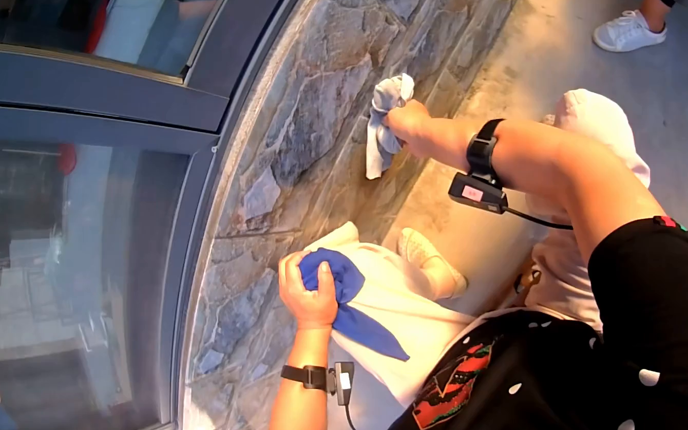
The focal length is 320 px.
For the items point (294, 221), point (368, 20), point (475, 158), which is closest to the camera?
point (475, 158)

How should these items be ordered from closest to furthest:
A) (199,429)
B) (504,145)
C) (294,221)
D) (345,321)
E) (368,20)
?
(504,145), (368,20), (345,321), (294,221), (199,429)

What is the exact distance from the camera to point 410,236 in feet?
2.799

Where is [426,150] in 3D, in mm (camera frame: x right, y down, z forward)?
(115, -90, 425)

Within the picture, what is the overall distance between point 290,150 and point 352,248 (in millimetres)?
217

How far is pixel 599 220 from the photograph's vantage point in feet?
0.595

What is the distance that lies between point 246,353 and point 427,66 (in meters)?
0.751

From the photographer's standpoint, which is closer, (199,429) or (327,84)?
(327,84)

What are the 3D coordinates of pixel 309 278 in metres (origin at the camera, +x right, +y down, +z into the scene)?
(-0.052, 0.093, 0.458)

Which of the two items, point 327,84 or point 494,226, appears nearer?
point 327,84

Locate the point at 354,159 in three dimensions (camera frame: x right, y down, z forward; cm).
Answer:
(1.8, -10.0, 56.8)

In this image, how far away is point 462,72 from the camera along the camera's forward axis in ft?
2.219

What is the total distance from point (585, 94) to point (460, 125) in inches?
6.57

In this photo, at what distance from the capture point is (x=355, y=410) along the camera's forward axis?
1.022 meters

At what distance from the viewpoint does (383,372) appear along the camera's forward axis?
18.73 inches

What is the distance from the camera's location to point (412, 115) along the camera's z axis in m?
0.439

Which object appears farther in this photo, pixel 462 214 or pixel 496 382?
pixel 462 214

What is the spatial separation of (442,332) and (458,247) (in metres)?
0.380

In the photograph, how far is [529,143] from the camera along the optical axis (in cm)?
27.3

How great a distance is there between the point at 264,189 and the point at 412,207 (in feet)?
1.723

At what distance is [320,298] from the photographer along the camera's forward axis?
17.75 inches

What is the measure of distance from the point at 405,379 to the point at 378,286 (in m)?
0.167

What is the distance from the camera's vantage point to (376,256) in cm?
57.2
